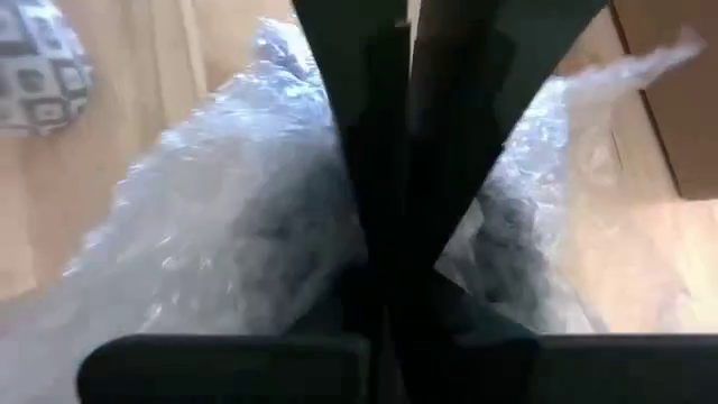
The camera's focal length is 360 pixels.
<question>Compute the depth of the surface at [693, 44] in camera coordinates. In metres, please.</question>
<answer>0.182</answer>
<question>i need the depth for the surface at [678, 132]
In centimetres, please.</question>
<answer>20.1</answer>
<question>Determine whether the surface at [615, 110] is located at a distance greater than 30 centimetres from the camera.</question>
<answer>no</answer>
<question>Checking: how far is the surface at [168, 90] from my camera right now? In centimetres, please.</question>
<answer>16.8</answer>
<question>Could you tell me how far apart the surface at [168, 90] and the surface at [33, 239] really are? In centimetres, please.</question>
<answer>8.5</answer>
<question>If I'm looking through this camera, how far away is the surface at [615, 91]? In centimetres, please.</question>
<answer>21.0</answer>
